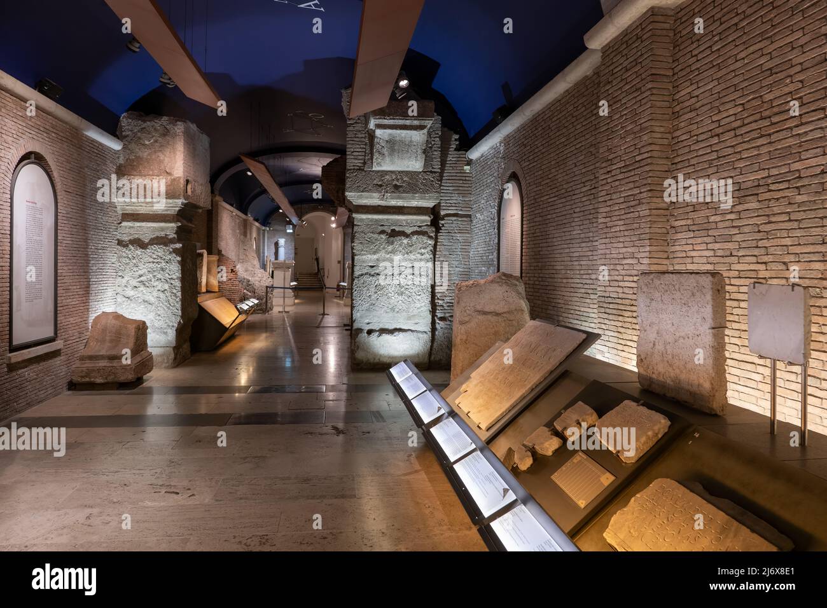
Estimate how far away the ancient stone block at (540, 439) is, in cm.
300.6
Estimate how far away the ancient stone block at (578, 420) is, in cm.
300.2
